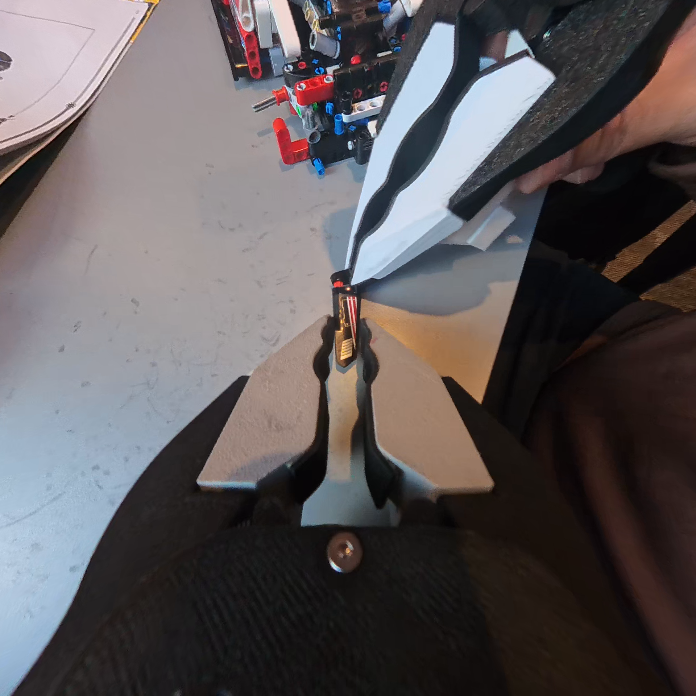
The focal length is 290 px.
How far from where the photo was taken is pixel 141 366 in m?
0.15

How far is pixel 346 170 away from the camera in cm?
18.3

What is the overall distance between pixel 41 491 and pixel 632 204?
0.94 metres

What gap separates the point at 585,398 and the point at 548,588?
18.7 centimetres

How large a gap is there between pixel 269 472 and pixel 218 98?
0.809ft

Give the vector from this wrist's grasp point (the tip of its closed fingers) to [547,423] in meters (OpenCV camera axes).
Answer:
(0.140, 0.068, 0.052)

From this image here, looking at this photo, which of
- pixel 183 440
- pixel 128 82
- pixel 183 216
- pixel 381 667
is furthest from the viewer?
pixel 128 82

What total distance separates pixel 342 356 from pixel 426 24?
0.450 ft

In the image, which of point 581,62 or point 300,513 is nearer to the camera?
point 581,62

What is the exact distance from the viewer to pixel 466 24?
10.4cm

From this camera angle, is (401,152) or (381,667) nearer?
(381,667)

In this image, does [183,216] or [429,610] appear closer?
[429,610]

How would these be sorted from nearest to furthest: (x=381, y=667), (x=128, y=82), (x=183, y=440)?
(x=381, y=667) < (x=183, y=440) < (x=128, y=82)

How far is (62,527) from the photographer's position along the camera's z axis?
133 mm

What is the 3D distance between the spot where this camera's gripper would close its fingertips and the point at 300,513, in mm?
95

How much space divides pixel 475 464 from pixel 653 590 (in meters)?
0.13

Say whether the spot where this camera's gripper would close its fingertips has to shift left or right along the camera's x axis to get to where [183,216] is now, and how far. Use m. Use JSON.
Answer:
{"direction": "left", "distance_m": 0.098}

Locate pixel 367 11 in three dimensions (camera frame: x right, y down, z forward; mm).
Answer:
(10, -177, 154)

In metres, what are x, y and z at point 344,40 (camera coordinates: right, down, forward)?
(-0.002, -0.171, 0.162)

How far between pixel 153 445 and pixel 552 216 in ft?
2.87

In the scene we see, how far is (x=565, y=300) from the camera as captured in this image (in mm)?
255

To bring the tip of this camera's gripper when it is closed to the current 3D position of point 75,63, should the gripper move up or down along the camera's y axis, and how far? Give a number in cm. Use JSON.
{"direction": "up", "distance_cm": 18.3}

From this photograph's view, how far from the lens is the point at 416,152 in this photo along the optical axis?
126 mm

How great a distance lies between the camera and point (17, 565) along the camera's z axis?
12.9cm

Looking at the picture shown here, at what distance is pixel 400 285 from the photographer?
0.16 metres

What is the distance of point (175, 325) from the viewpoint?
0.16 meters

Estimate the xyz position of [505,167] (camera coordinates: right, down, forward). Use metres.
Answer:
(0.048, -0.055, 0.089)
